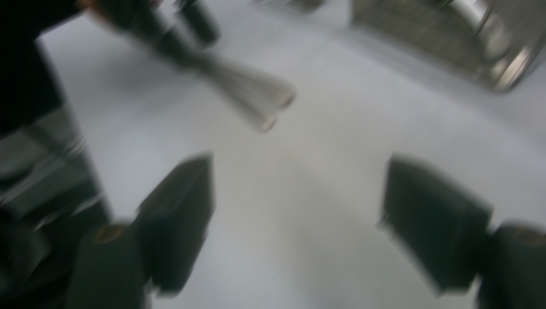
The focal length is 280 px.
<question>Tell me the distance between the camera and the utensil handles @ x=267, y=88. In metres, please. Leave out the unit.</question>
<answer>0.244</answer>
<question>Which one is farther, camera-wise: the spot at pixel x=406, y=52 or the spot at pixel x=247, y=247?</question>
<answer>spot at pixel x=406, y=52</answer>
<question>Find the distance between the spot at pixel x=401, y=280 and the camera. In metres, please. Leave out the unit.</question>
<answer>0.147</answer>
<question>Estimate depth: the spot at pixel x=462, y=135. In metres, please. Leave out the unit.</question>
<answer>0.185</answer>
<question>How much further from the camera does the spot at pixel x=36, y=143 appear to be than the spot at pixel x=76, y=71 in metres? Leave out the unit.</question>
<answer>0.968</answer>
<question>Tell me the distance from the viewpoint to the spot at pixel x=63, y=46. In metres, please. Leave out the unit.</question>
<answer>0.364</answer>
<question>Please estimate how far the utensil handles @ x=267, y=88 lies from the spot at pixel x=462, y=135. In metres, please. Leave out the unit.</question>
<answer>0.151</answer>
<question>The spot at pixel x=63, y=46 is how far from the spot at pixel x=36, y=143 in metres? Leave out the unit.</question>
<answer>1.246</answer>
